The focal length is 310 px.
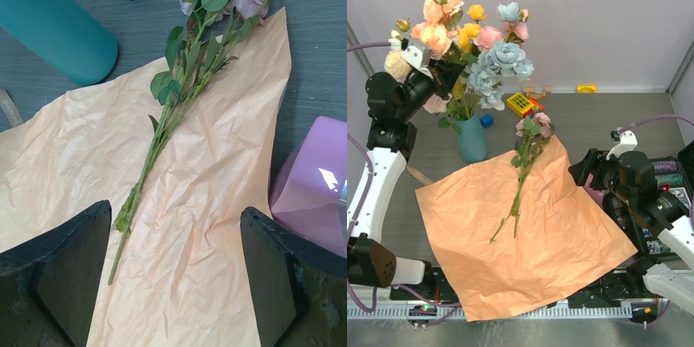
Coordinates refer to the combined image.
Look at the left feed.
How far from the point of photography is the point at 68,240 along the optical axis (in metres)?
0.096

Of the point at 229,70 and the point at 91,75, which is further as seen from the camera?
the point at 91,75

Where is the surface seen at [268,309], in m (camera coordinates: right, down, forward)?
(0.031, 0.045, 0.102)

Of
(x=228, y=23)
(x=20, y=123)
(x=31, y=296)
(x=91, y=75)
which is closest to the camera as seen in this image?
(x=31, y=296)

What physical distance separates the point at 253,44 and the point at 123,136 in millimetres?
215

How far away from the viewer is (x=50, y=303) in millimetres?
82

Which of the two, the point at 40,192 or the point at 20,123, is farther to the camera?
the point at 20,123

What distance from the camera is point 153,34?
0.479 m

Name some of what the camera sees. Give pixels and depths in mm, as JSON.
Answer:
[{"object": "pink box", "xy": [338, 188], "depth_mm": 141}]

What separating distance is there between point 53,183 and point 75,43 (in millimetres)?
210

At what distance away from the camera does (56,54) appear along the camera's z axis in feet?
1.442

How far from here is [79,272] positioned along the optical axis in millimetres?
105

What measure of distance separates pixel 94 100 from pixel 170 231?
24.2cm

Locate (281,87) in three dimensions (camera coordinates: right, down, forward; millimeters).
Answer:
(114, -91, 326)

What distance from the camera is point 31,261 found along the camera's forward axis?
0.077 metres

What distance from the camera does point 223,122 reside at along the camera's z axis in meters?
0.372

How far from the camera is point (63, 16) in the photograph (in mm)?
408

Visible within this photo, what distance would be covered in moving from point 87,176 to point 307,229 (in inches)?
13.30
